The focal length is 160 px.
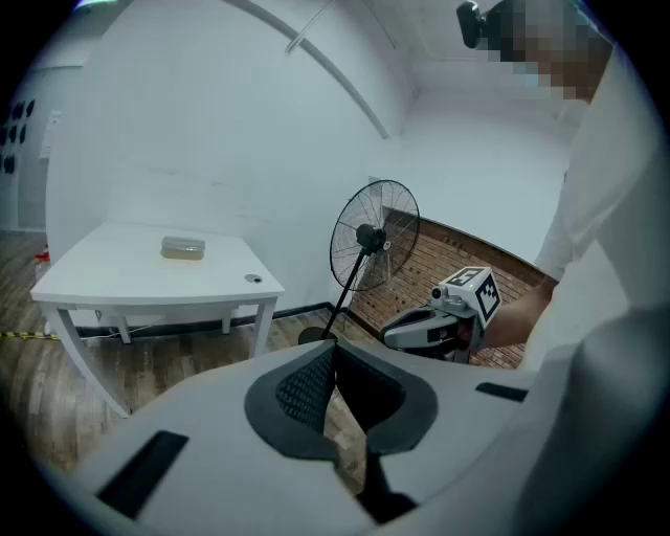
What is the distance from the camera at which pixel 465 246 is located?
1.125m

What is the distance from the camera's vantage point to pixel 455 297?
0.650 feet

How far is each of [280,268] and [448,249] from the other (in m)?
1.455

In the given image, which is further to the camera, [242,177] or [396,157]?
[396,157]

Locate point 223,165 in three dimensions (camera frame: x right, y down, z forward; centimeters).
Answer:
(-59.0, -53.3, 64.8)

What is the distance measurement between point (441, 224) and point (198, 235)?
5.743 feet

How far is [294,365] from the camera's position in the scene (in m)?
0.070

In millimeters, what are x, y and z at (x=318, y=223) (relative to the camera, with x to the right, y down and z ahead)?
(-139, -365, 1300)

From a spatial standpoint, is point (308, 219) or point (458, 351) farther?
point (308, 219)

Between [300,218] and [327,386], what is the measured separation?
3.900ft

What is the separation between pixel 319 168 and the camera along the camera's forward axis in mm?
1058

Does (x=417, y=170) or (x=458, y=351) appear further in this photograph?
(x=417, y=170)

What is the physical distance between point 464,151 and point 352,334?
219.6cm

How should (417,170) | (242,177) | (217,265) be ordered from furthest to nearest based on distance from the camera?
1. (417,170)
2. (242,177)
3. (217,265)

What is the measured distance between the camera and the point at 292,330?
4.618ft

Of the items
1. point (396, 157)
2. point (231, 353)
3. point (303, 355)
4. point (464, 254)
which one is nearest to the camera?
point (303, 355)

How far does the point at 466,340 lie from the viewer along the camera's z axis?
18.4cm

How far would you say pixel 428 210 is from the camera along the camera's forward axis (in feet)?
4.122

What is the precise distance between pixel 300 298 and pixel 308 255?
0.474 m

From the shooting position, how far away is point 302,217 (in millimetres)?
1159

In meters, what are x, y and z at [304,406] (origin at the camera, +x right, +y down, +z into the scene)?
(-0.017, 0.075, 0.068)

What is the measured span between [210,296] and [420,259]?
1.550 m

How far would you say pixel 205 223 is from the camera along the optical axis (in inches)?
28.20
